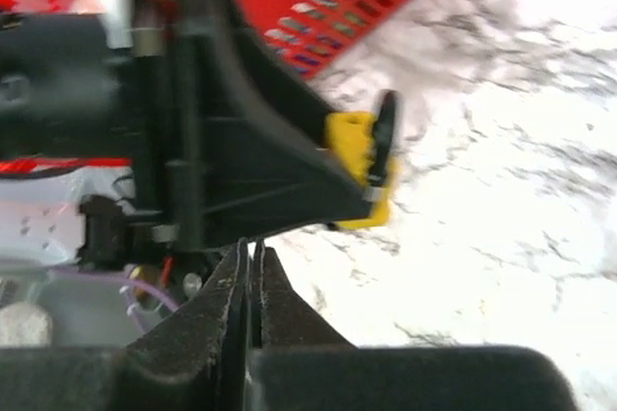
Q1. Is the gripper lined up with the padlock at pixel (357, 165) to within 3 centimeters? (yes/no)
A1. No.

Q2. For this image, determine the depth of the padlock at pixel (357, 165). Tell me briefly.
A2. The padlock at pixel (357, 165) lies at roughly 22.6 centimeters from the camera.

